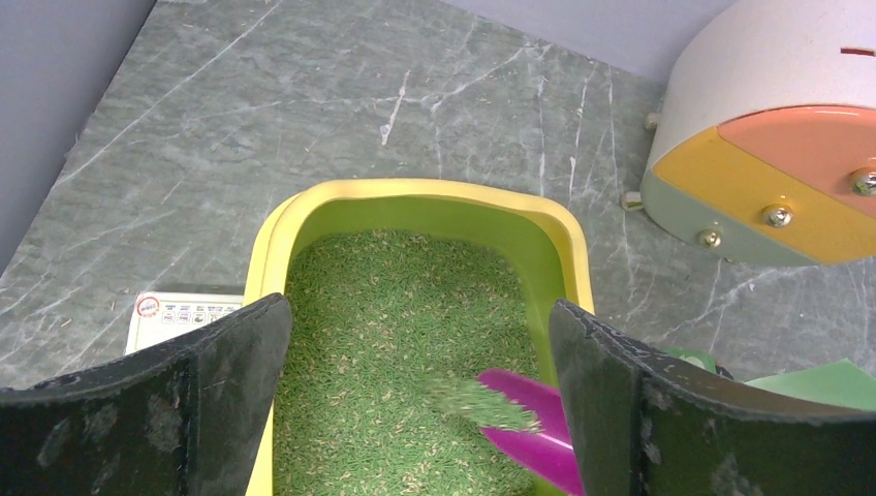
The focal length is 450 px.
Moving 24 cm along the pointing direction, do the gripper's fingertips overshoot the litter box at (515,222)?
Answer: Yes
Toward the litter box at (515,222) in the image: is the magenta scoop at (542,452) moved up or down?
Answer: up
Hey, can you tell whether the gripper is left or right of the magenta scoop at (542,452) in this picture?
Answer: left
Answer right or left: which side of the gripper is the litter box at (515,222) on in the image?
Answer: right
